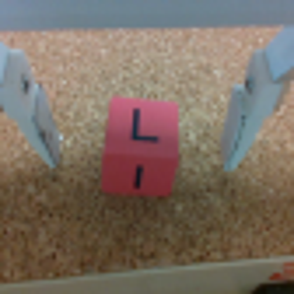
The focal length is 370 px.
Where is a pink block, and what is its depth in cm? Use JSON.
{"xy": [141, 152], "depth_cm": 16.4}
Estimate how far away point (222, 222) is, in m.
0.186
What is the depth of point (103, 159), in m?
0.165
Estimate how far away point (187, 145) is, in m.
0.213
